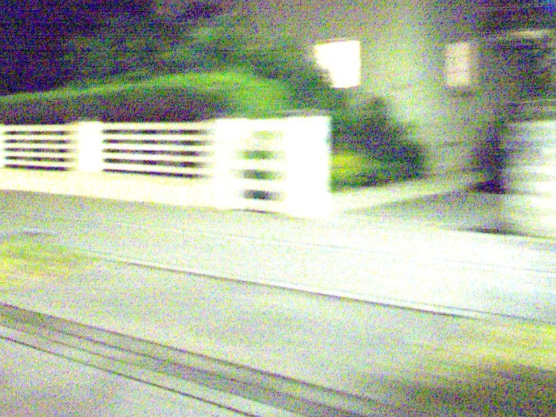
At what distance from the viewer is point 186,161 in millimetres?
11272

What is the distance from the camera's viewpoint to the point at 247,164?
34.7 feet

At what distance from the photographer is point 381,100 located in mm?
16884

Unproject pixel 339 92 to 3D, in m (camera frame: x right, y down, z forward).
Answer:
(1.16, -2.17, 13.41)

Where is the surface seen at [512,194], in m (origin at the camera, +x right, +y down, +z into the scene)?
(4.20, -0.29, 13.28)

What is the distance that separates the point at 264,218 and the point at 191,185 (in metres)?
1.66

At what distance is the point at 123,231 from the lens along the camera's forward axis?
29.8 ft

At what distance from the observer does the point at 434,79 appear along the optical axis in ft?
56.3

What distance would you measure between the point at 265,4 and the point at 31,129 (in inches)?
312

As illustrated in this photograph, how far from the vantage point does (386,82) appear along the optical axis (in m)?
17.0

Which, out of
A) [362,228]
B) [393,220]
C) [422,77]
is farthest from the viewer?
[422,77]

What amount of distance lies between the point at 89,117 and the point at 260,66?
3470 millimetres

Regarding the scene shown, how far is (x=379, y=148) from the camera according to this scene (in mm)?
16642

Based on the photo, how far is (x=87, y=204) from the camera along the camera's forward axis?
1182 centimetres

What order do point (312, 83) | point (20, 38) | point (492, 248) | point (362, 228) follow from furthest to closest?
1. point (20, 38)
2. point (312, 83)
3. point (362, 228)
4. point (492, 248)

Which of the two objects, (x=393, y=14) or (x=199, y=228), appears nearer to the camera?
(x=199, y=228)

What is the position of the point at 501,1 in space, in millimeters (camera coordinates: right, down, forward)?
(6264, -5708, 20070)

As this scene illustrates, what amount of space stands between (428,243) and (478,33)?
13.1 meters

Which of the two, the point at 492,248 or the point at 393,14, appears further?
the point at 393,14

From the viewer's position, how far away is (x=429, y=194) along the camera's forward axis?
1310 centimetres

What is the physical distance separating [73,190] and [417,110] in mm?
8277

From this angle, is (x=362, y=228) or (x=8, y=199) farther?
(x=8, y=199)

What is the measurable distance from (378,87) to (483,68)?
13.6 feet
